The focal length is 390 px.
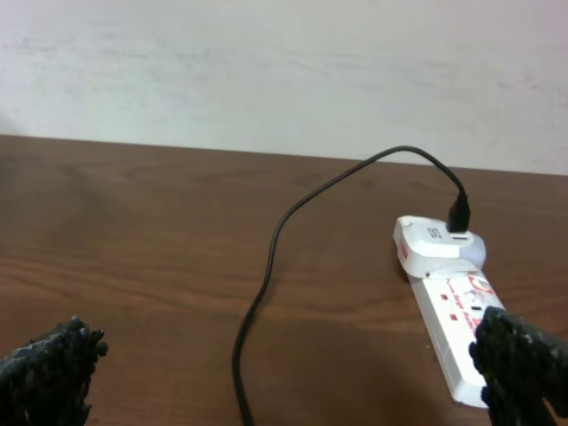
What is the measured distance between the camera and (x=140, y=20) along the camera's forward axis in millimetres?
519

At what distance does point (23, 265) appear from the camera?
35.7cm

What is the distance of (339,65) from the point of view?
0.543 meters

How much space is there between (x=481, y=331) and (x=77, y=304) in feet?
1.051

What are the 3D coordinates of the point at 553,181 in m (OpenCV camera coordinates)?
(0.404, -0.047, 0.583)

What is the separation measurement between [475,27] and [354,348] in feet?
1.500

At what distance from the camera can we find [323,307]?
33.5 centimetres

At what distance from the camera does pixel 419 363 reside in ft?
0.953

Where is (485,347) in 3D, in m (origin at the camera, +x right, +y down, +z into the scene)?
(0.048, 0.032, 0.092)

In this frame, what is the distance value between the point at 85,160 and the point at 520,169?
2.192 feet

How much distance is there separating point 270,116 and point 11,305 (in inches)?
16.14

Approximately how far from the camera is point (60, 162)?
0.546 meters

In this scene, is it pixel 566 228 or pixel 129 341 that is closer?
pixel 129 341

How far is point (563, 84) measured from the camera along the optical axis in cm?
54.3

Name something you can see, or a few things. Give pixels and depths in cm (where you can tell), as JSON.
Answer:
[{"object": "cable", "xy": [258, 295]}, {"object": "light wall", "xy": [277, 59], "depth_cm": 54.2}]

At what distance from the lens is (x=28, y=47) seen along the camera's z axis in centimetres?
54.4

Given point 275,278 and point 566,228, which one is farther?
point 566,228

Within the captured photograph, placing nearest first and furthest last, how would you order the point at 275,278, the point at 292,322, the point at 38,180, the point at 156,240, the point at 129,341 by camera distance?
the point at 129,341 < the point at 292,322 < the point at 275,278 < the point at 156,240 < the point at 38,180
